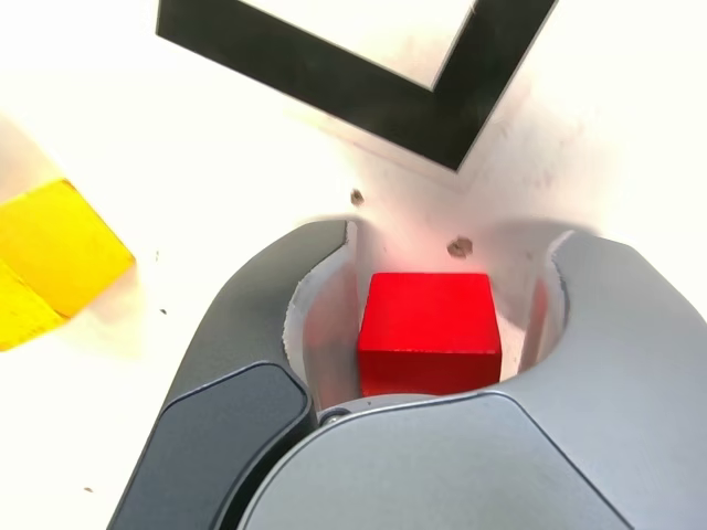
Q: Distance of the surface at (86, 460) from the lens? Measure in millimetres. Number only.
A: 262
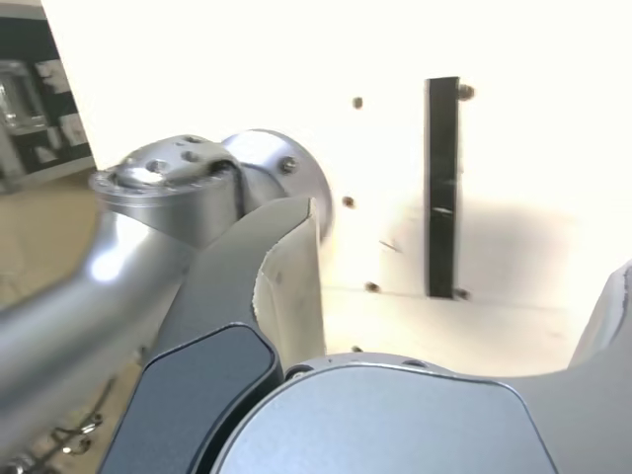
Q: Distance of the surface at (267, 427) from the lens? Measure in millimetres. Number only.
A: 55
